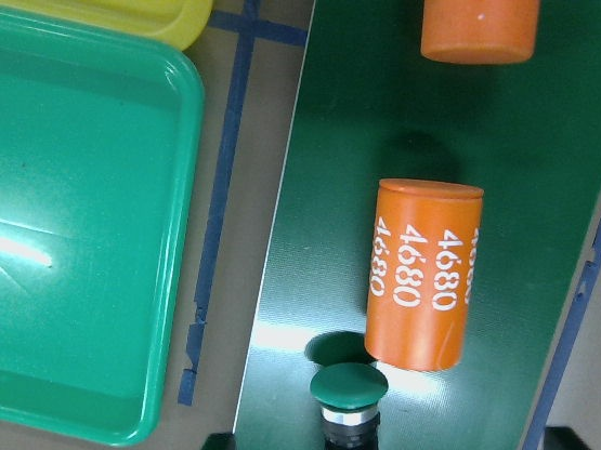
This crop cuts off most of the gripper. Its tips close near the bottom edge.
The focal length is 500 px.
Along the gripper's forward direction, how far do the fingertips have left to the cylinder, in cm? Answer in JSON. -> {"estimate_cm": 5.3}
Horizontally speaking, is the cylinder right of the tool tip? Answer in JSON. -> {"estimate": true}
